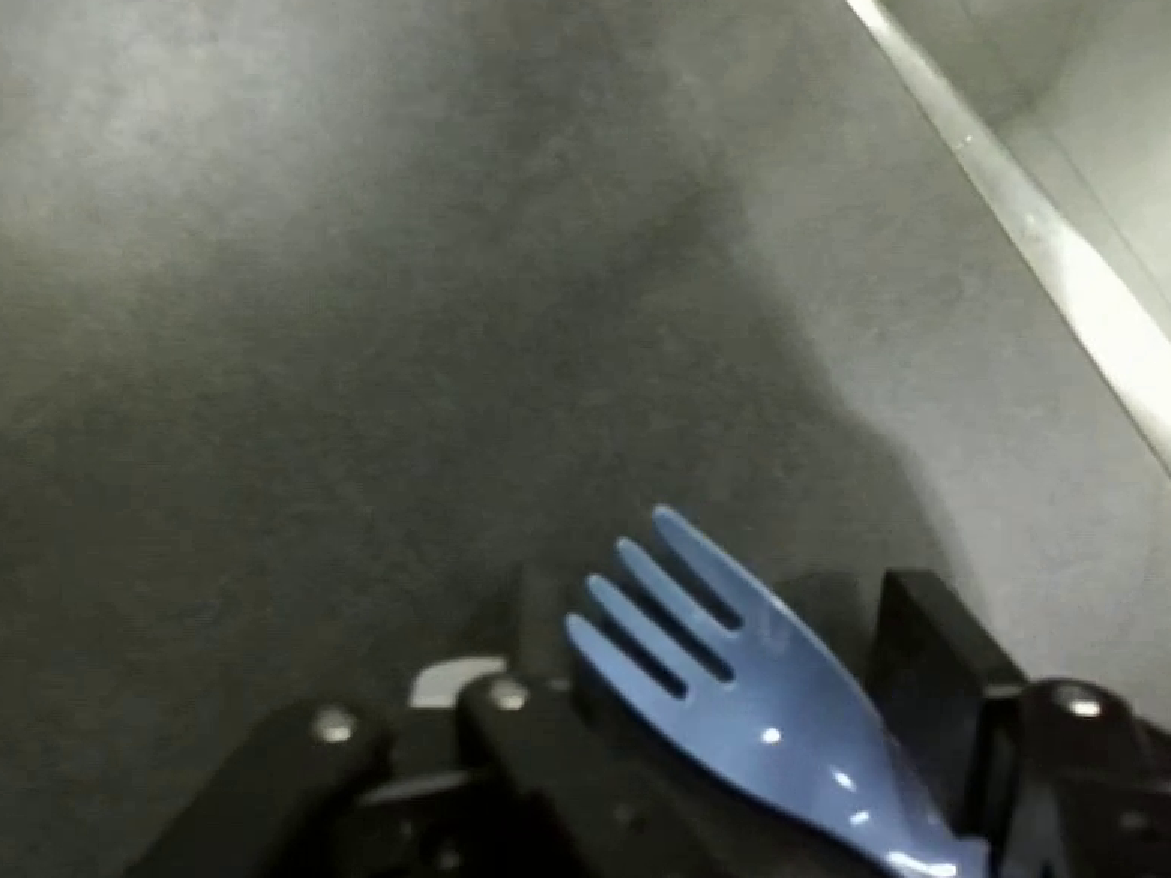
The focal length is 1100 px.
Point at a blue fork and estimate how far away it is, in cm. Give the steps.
Pixel: (781, 725)
Edge pixels: (738, 788), (841, 666)
Span in the image = sqrt((841 - 738)^2 + (788 - 666)^2) = 160 px
Physical span: about 2.3 cm
Depth = focal length * physical span / span in the image = 1100 * 2.3 / 160 = 15.8 cm
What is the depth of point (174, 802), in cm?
16.5
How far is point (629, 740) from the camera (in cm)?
16.4
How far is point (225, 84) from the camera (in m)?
0.17
